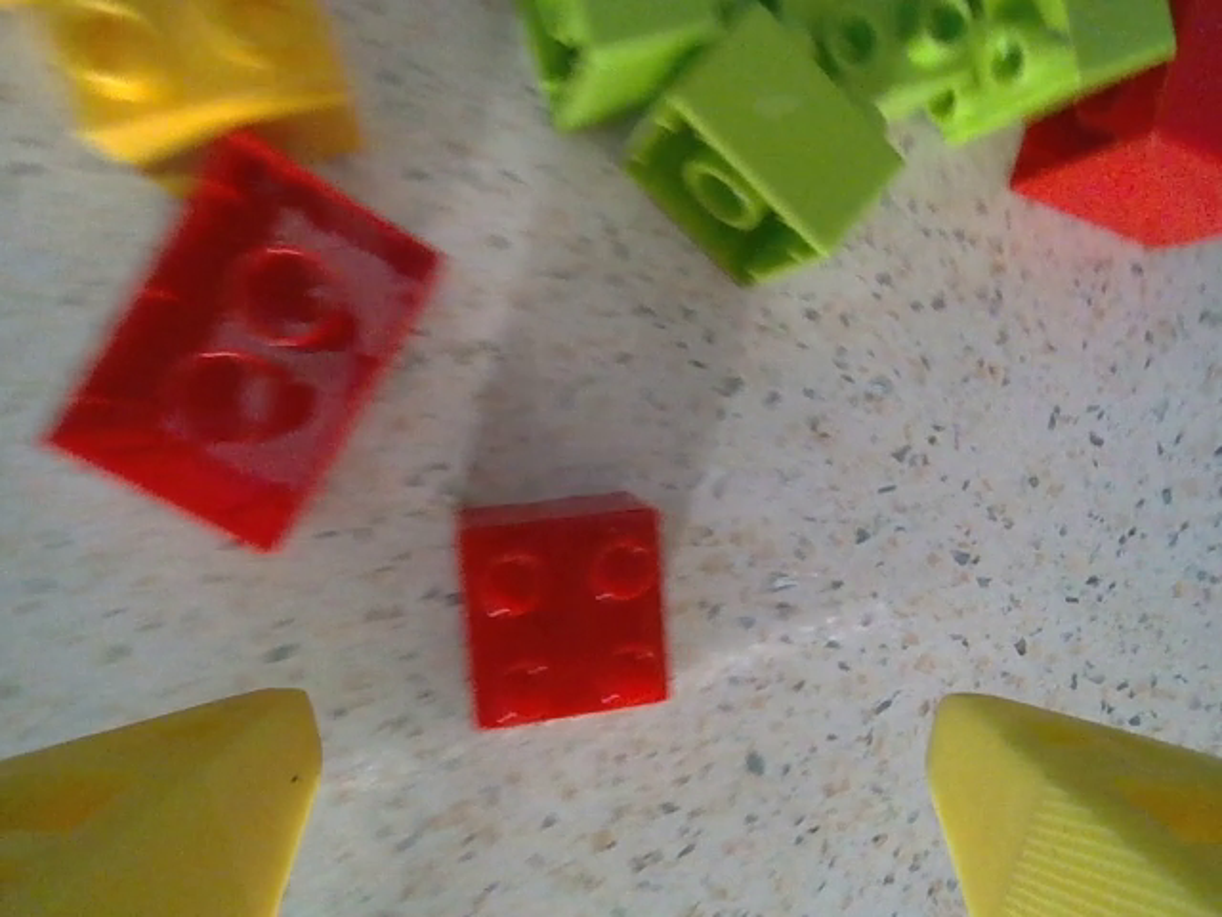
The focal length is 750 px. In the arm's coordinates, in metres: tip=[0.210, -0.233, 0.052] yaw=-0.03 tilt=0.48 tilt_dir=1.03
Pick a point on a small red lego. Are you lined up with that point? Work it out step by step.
Small red lego: at (564, 608)
Spot straight below the gripper: (589, 678)
Gap right in the image ≈ -0.004 m
Gap up in the image ≈ 0.012 m
Image right, in the arm's axes = (cos(yaw), sin(yaw)) = (cos(-0.03), sin(-0.03)) = (1.000, -0.030)
Image up, in the arm's axes = (-sin(yaw), cos(yaw)) = (0.030, 1.000)
Move = gap right · image right + gap up · image up = -0.004 · (1.000, -0.030) + 0.012 · (0.030, 1.000) = (-0.004, 0.012) m
Target = tip + move = (0.210, -0.233) + (-0.004, 0.012) = (0.206, -0.221) m
Length of the move = √((-0.004)² + 0.012²) = 0.013 m
Lined up (within 0.02 m)? 0.013 < 0.02, so yes
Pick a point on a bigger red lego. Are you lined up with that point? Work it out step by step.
Bigger red lego: at (239, 365)
Spot straight below the gripper: (589, 678)
Gap right in the image ≈ -0.048 m
Gap up in the image ≈ 0.047 m
Image right, in the arm's axes = (cos(yaw), sin(yaw)) = (cos(-0.03), sin(-0.03)) = (1.000, -0.030)
Image up, in the arm's axes = (-sin(yaw), cos(yaw)) = (0.030, 1.000)
Move = gap right · image right + gap up · image up = -0.048 · (1.000, -0.030) + 0.047 · (0.030, 1.000) = (-0.047, 0.048) m
Target = tip + move = (0.210, -0.233) + (-0.047, 0.048) = (0.163, -0.185) m
Length of the move = √((-0.047)² + 0.048²) = 0.067 m
Lined up (within 0.02 m)? 0.067 ≥ 0.02, so no
